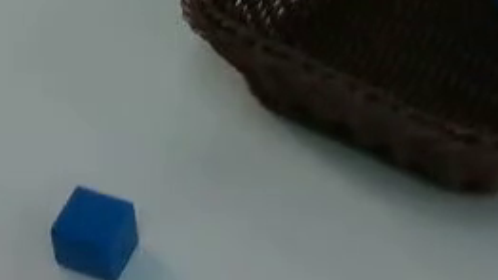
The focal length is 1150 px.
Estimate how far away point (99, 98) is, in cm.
60.7
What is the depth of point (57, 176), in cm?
57.1
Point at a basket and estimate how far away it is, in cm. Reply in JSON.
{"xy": [354, 16], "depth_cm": 62.5}
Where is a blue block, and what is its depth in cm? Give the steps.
Location: (94, 233)
Endpoints: (56, 221), (133, 247)
Size in pixels = √((133 − 56)² + (247 − 221)²) = 81 px
Actual size ≈ 3.8 cm
Depth = focal length × actual size / size in pixels = 1150 × 3.8 / 81 = 54.0 cm
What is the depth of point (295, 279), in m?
0.522
